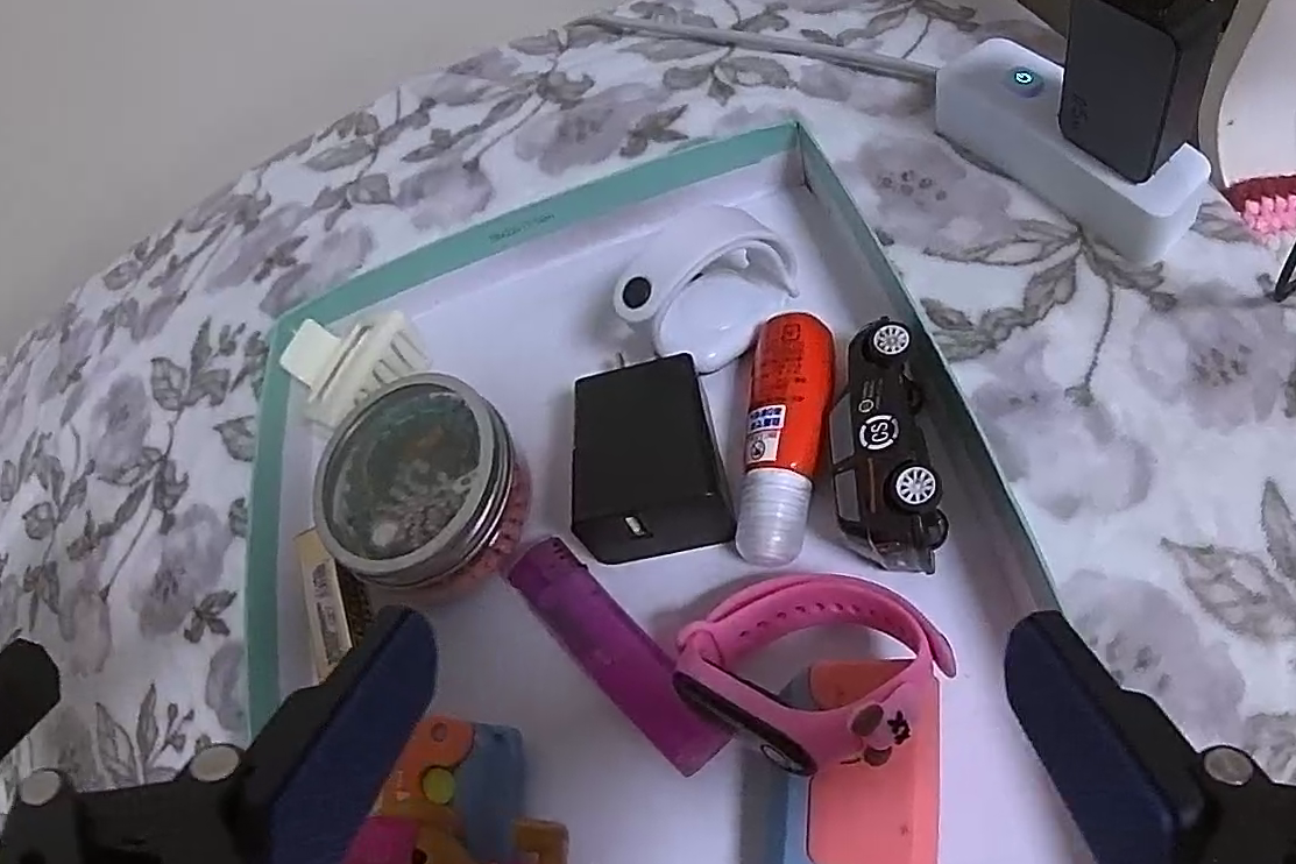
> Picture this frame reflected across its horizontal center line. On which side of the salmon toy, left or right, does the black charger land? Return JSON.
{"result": "left"}
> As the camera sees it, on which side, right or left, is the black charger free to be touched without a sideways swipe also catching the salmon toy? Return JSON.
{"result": "left"}
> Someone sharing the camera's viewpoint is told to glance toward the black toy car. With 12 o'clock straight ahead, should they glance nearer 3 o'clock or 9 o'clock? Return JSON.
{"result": "3 o'clock"}
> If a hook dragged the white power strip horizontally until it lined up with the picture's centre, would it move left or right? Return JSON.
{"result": "left"}
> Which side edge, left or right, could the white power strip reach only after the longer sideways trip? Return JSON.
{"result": "left"}
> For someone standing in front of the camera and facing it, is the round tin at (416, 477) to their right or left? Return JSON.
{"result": "right"}
